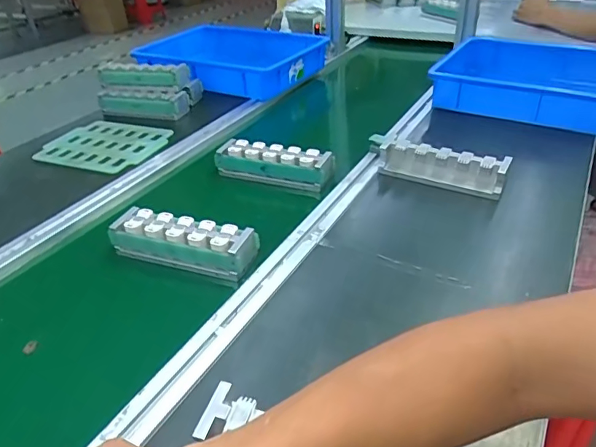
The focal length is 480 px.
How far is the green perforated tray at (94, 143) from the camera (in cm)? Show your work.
Endpoints: (32, 158), (173, 131)
Real size ≈ 27.8 cm
Size in the image = √((173 - 32)² + (158 - 131)²) = 144 px
Distance from the camera = focal length × real size / size in the image = 480 × 27.8 / 144 = 92.7 cm
